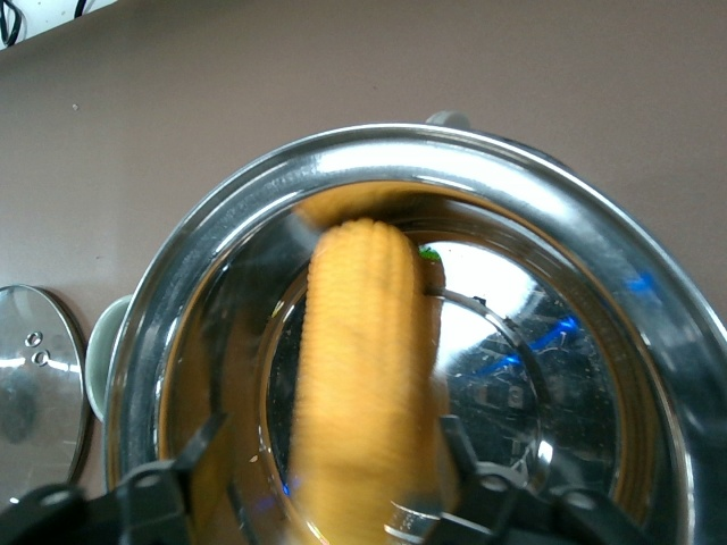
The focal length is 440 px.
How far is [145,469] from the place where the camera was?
0.380ft

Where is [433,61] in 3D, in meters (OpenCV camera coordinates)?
(0.046, -0.145, 0.299)

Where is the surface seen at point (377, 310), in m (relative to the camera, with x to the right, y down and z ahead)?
(0.005, 0.015, 0.185)

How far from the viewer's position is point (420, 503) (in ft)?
0.637

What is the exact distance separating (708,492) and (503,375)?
0.114 meters

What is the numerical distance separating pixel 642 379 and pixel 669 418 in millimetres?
13

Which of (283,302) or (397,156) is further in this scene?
(283,302)

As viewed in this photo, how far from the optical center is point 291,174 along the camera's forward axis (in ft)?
0.562

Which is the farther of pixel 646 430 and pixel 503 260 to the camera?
pixel 503 260

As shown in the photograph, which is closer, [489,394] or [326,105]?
[489,394]

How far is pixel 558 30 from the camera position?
0.268m

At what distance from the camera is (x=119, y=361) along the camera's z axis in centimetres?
19.5

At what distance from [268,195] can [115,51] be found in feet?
1.281

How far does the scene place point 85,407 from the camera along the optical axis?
38.8cm

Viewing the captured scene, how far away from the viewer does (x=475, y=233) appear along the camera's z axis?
7.96 inches

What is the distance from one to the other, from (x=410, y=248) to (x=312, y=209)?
1.88 inches

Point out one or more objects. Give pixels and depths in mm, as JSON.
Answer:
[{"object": "corn", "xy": [364, 363], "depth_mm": 182}]

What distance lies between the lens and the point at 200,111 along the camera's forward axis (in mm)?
382
